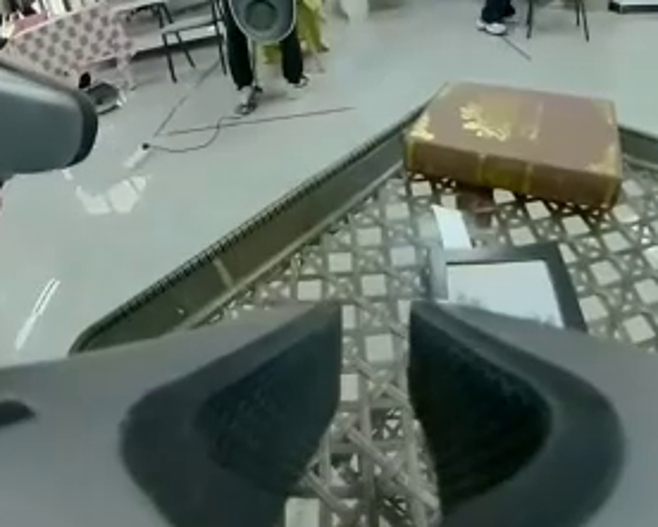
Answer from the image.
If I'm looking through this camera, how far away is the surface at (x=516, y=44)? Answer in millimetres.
Around 2038 mm.
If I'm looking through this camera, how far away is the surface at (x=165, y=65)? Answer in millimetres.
Around 2813 mm.
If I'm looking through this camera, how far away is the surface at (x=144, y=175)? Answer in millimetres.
Around 1721 mm.
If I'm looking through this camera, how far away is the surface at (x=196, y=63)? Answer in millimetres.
Around 2684 mm.
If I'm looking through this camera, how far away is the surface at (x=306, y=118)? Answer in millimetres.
Around 1821 mm.
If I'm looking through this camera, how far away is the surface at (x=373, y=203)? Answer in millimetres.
Around 378 mm.
